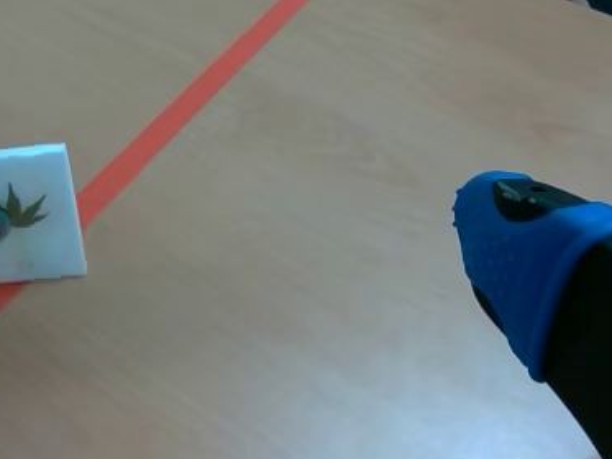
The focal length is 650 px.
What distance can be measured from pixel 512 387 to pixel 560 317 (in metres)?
0.28

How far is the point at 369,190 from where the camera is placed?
0.41m

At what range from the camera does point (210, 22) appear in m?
0.49

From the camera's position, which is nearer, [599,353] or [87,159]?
[599,353]

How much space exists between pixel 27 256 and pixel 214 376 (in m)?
0.12

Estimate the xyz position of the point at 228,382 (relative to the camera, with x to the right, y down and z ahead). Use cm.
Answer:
(-3.9, 7.7, 32.7)

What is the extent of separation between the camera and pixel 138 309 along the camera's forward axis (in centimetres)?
34.2

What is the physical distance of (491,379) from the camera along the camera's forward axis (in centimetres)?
35.1

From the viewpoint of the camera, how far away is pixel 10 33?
456mm

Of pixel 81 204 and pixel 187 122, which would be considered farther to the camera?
pixel 187 122

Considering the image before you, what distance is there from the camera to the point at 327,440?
31.9 cm

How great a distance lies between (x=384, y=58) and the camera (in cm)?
49.6

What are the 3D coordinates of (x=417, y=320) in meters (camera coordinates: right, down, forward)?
(0.061, 0.050, 0.365)

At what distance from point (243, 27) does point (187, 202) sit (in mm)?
181

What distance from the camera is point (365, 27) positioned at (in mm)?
516

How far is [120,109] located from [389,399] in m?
0.25

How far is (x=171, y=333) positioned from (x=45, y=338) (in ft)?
0.21

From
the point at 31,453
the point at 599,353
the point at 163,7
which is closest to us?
the point at 599,353

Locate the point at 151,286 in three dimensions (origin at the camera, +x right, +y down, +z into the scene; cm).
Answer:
(-8.5, 3.1, 35.2)

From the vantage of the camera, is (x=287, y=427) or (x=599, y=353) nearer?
(x=599, y=353)

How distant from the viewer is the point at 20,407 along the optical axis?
0.995ft

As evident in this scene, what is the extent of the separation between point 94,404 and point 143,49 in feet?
0.88

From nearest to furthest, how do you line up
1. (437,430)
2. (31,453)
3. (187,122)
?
1. (31,453)
2. (437,430)
3. (187,122)
